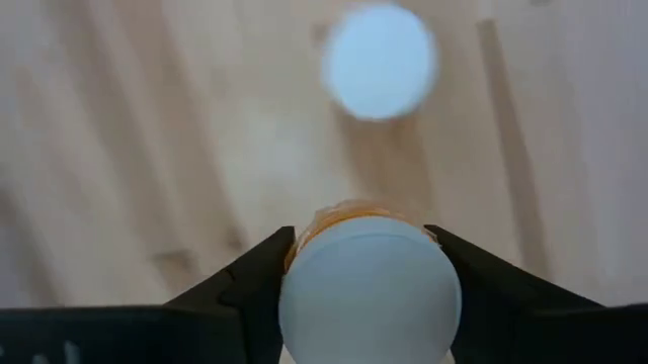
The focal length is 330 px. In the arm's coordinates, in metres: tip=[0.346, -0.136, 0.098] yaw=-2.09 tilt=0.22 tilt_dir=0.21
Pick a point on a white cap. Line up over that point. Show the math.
White cap: at (370, 301)
Where the gripper would land: (357, 243)
Offset right in the image ≈ 0.005 m
Offset up in the image ≈ 0.001 m
Image right, in the arm's axes = (cos(yaw), sin(yaw)) = (cos(-2.09), sin(-2.09)) = (-0.496, -0.868)
Image up, in the arm's axes = (-sin(yaw), cos(yaw)) = (0.868, -0.496)
Move = offset right × image right + offset up × image up = 0.005 × (-0.496, -0.868) + 0.001 × (0.868, -0.496) = (-0.002, -0.005) m
New position = tip + move = (0.346, -0.136) + (-0.002, -0.005) = (0.344, -0.141) m
Distance to move = √((-0.002)² + (-0.005)²) = 0.005 m
Lined up to begin with (within 0.02 m)? 0.005 < 0.02, so yes
